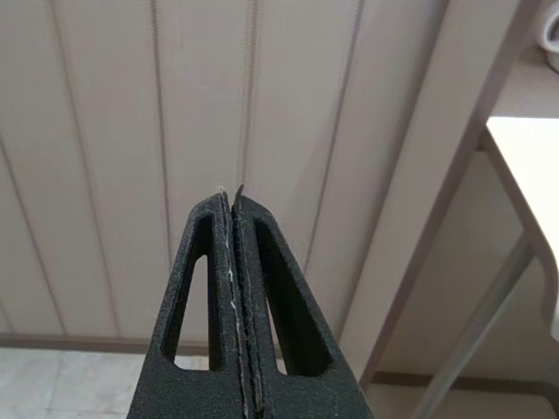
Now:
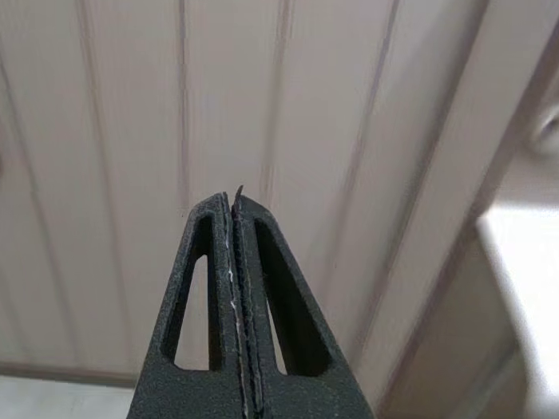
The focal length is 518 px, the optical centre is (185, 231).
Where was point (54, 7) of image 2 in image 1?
out of view
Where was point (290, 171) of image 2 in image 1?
[272, 105]
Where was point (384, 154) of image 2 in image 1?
[372, 79]
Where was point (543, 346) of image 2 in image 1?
[557, 254]
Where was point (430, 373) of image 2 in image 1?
[424, 318]
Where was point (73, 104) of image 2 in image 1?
[35, 37]
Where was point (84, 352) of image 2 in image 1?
[66, 316]
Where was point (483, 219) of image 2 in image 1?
[483, 130]
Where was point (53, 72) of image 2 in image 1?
[10, 0]
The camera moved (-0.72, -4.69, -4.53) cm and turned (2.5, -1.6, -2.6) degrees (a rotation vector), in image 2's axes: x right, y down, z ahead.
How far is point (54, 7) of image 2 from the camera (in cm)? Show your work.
Match in image 1: out of view, so can't triangulate
Depth ~ 59.8 cm
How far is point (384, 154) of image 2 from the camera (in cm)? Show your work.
Match in image 1: (372, 79)
Lens distortion: small
Corrected for the turn = (372, 79) rotated by (-2.5, 1.6, 2.6) degrees = (392, 111)
Parallax in y = 111 - 154 = -43 px
Pixels from centre = 111 - 231 = -120 px
Depth = (focal length * move down - pixels from centre * move ahead) / parallax = (518 * (-4.69) - (-120) * (-4.53)) / (-43) = (-2429.42 - 543.6) / (-43) = -2973.02 / (-43) = 69.1 cm
